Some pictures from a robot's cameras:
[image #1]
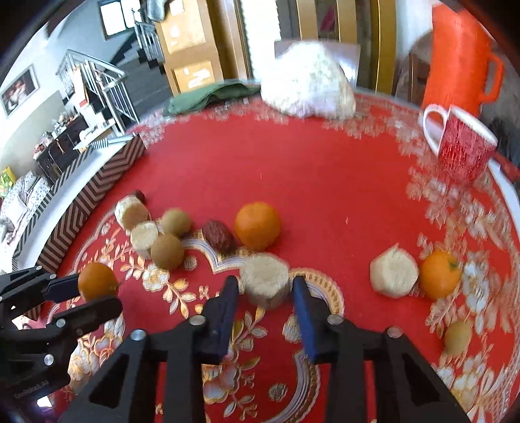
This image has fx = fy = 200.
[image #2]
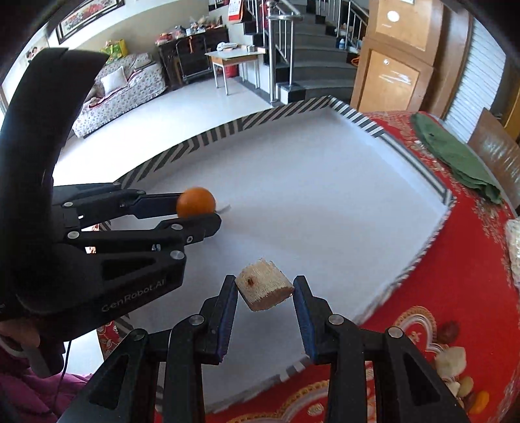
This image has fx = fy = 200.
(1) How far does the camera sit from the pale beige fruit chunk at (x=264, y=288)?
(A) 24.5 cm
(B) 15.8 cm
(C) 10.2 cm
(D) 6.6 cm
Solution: (C) 10.2 cm
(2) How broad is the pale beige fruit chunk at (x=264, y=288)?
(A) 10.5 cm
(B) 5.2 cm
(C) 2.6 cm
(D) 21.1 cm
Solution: (C) 2.6 cm
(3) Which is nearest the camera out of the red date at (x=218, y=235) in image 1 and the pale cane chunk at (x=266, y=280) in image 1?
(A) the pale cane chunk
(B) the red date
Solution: (A) the pale cane chunk
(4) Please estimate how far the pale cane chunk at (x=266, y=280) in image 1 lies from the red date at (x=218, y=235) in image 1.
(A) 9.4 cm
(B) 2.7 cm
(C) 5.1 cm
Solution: (C) 5.1 cm
